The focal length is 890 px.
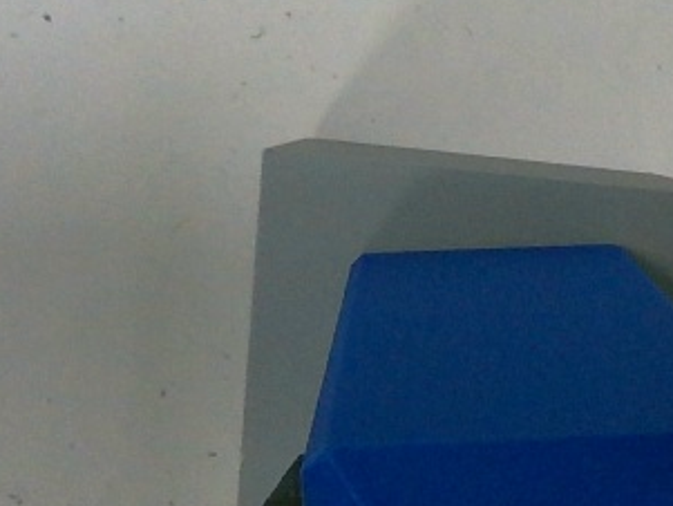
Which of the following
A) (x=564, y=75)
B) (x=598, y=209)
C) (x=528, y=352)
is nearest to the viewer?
(x=528, y=352)

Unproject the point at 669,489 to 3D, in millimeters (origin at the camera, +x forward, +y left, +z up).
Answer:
(72, -28, -20)

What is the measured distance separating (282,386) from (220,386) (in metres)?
0.08

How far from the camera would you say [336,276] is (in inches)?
5.84

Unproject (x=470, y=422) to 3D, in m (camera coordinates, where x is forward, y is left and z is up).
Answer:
(0.079, -0.012, -0.015)

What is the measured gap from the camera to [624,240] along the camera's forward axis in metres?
0.14

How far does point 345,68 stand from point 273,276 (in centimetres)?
8.4

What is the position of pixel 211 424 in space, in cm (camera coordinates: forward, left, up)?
(23.2, 3.2, -4.4)

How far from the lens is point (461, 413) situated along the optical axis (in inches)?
3.22

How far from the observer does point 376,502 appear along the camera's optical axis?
7.4 cm

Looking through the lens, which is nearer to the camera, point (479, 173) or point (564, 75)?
point (479, 173)

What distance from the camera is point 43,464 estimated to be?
23.5 cm

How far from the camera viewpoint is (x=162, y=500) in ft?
0.78

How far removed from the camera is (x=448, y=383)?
0.09m

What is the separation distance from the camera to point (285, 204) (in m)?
0.15

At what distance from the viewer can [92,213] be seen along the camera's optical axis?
224 mm

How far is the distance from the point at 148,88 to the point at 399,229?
9.8 cm

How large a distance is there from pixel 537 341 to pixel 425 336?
1.3 cm

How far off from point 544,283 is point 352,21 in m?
0.11

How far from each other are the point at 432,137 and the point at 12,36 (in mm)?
102

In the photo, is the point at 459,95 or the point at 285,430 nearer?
the point at 285,430

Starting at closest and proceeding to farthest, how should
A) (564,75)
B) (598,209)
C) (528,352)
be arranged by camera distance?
(528,352), (598,209), (564,75)

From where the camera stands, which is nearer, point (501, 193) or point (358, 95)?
point (501, 193)
